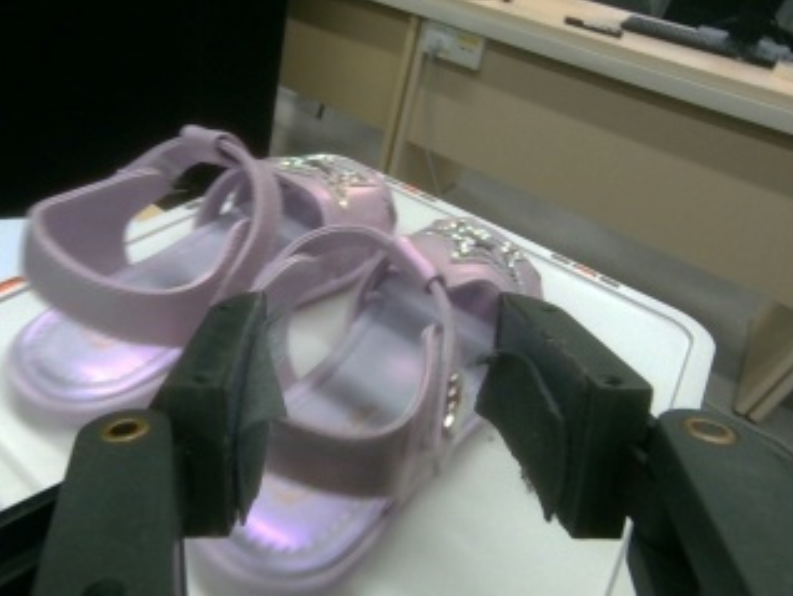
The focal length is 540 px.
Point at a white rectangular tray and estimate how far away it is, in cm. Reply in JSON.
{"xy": [470, 542], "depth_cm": 15.8}
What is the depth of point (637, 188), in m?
1.340
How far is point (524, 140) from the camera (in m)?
1.451
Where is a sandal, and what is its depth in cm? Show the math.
Location: (96, 352)
Opposite edges: (8, 365), (295, 158)
Apparent size = √((295 - 8)² + (365 - 158)²) = 354 px
Actual size ≈ 13.0 cm
Distance = focal length · actual size / apparent size = 540 · 13.0 / 354 = 19.8 cm
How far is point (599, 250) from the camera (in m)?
2.009
